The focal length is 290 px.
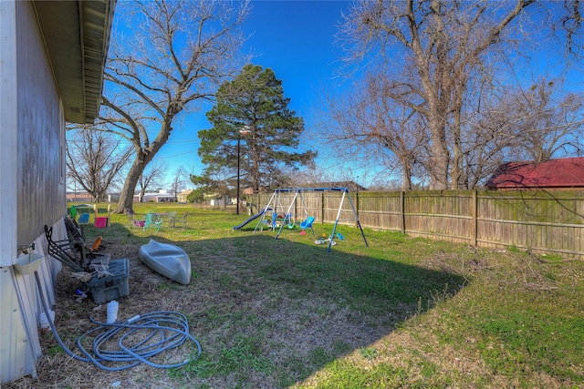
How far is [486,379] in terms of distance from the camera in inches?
93.0

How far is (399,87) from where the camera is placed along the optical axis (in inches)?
476

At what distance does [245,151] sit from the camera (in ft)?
83.8

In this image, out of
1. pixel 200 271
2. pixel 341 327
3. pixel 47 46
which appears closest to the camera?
pixel 341 327

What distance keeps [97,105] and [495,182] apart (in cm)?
1493

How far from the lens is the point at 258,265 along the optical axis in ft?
19.6

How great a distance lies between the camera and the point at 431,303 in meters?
3.98

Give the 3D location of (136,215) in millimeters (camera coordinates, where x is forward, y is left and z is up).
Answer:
(16938, 9185, -1239)

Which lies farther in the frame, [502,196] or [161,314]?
[502,196]

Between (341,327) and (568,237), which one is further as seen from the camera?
(568,237)

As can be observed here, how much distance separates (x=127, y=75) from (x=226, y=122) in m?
10.9

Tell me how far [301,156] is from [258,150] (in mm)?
3841

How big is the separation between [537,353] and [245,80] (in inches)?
655

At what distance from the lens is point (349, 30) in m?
11.8

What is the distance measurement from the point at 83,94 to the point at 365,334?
712 cm

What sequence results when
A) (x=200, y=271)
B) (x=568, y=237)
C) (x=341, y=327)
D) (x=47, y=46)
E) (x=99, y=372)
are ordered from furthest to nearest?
(x=568, y=237)
(x=200, y=271)
(x=47, y=46)
(x=341, y=327)
(x=99, y=372)

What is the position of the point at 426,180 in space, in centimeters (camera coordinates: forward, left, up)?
(1252, -588, 60)

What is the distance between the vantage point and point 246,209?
2261 centimetres

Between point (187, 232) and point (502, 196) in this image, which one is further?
point (187, 232)

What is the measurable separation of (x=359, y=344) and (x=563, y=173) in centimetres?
1907

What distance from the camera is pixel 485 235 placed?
326 inches

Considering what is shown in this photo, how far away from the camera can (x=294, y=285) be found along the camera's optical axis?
4.73 meters

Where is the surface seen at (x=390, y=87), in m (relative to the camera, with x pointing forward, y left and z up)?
(11.85, -4.05, 4.45)
